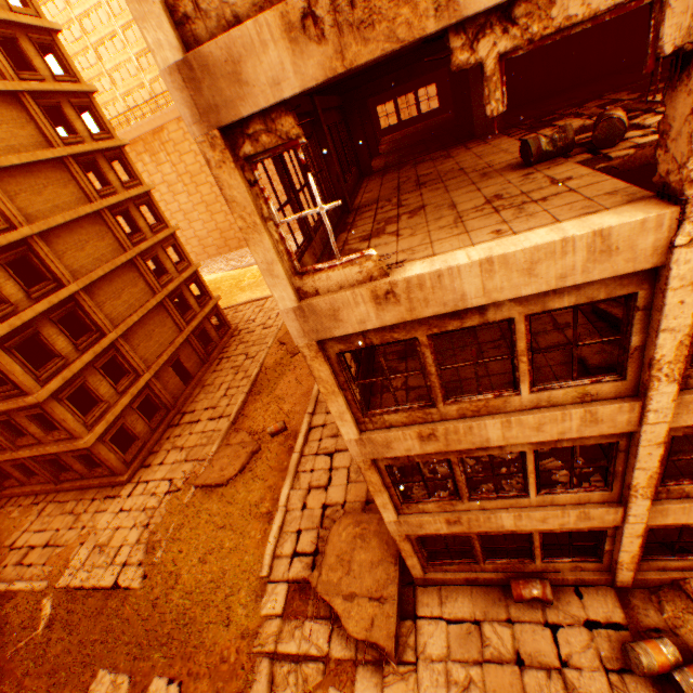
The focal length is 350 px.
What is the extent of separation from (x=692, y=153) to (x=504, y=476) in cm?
702

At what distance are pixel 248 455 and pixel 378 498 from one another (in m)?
10.5

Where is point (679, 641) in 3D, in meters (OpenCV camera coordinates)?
(7.38, 6.54, 7.68)

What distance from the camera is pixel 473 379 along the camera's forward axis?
277 inches

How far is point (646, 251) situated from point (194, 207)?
5611cm

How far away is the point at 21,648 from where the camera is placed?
44.0ft

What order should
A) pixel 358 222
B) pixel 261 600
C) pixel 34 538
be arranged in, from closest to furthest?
1. pixel 358 222
2. pixel 261 600
3. pixel 34 538

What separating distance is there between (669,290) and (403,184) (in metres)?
7.22

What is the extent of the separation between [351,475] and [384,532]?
299cm

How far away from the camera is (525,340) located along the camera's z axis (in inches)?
205

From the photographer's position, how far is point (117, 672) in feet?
38.1

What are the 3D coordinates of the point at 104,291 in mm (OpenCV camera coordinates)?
(-14045, -3174, 20109)

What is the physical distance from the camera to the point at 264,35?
340 centimetres

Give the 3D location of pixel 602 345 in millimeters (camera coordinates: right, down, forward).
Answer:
(4703, -10, 6363)

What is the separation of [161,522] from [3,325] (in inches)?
432

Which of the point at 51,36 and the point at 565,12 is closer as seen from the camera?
the point at 565,12

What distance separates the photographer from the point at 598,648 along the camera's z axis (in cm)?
790

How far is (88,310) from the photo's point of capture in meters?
18.8

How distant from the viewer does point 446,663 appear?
335 inches

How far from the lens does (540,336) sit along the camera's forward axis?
740 cm

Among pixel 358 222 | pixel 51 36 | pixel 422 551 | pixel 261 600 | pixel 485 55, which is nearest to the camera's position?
pixel 485 55

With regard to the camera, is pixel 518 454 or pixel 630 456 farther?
pixel 518 454

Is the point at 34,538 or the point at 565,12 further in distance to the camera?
the point at 34,538
